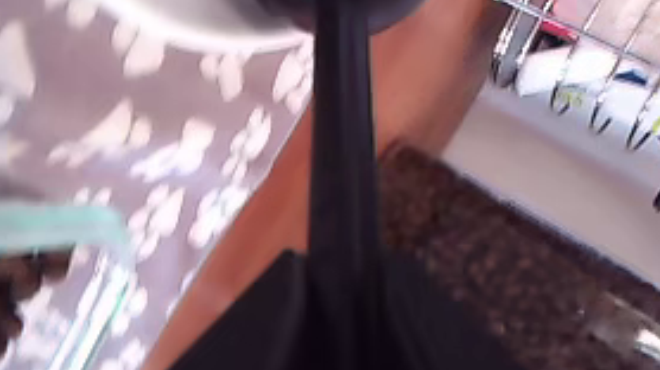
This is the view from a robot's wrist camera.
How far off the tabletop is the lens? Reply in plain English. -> The camera is at 0.176 meters.
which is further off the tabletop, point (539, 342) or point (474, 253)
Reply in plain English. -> It's point (539, 342).
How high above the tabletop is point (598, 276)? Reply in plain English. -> Its height is 0.125 meters.
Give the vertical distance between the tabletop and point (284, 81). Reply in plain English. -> It's 0.000 meters up.
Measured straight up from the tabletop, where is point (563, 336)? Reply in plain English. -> It's 0.124 meters up.
